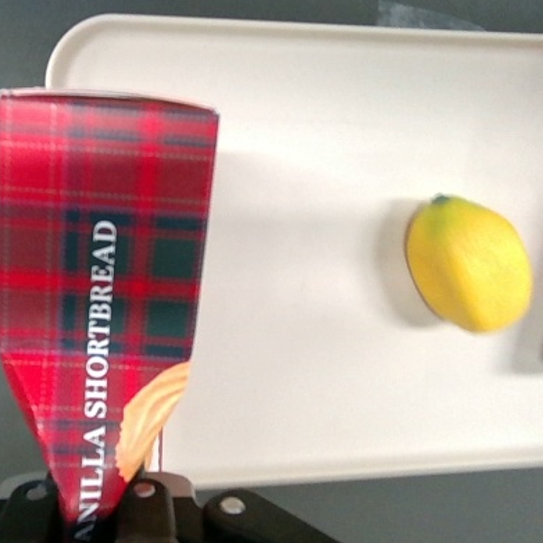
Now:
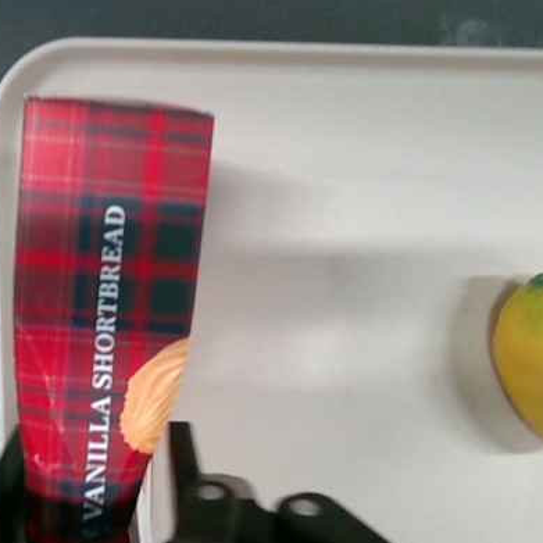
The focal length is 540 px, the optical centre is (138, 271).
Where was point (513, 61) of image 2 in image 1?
[430, 37]
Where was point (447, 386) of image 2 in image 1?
[374, 279]
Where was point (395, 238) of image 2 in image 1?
[340, 168]
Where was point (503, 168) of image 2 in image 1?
[420, 117]
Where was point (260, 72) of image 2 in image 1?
[245, 42]
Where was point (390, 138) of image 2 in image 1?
[339, 93]
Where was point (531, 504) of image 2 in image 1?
[429, 364]
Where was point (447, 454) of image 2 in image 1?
[372, 328]
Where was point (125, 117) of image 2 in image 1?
moved
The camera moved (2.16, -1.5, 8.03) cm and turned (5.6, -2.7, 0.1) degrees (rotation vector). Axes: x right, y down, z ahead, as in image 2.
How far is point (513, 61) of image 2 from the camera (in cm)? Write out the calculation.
In image 1: (430, 37)
Lens distortion: small
With the camera's turn undone = (430, 37) rotated by (-5.6, 2.7, -0.1) degrees = (452, 92)
Disparity in x = 452 − 513 = -61 px
Pixels from centre = 452 − 138 = 314 px
Depth = (focal length × move right − pixels from centre × move ahead) ÷ disparity = (540 × 2.16 − 314 × 8.03) ÷ (-61) = (1166.4 − 2521.42) ÷ (-61) = -1355.02 ÷ (-61) = 22.2 cm
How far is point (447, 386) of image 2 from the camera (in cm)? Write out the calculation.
In image 1: (374, 279)
Lens distortion: small
With the camera's turn undone = (374, 279) rotated by (-5.6, 2.7, -0.1) degrees = (407, 332)
Disparity in y = 332 − 386 = -54 px
Pixels from centre = 332 − 271 = 61 px
Depth = (focal length × move down − pixels from centre × move ahead) ÷ disparity = (540 × (-1.5) − 61 × 8.03) ÷ (-54) = (-810 − 489.83) ÷ (-54) = -1299.83 ÷ (-54) = 24.1 cm
